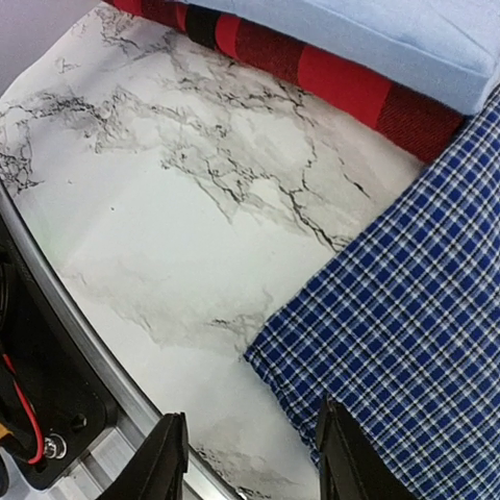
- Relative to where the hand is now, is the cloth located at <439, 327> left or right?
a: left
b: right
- b
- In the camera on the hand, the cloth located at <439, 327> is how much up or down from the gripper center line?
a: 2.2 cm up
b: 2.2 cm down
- a
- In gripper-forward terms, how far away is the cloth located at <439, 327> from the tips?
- 1.6 cm
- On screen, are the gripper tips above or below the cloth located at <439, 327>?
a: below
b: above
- a
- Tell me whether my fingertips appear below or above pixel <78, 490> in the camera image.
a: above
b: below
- a
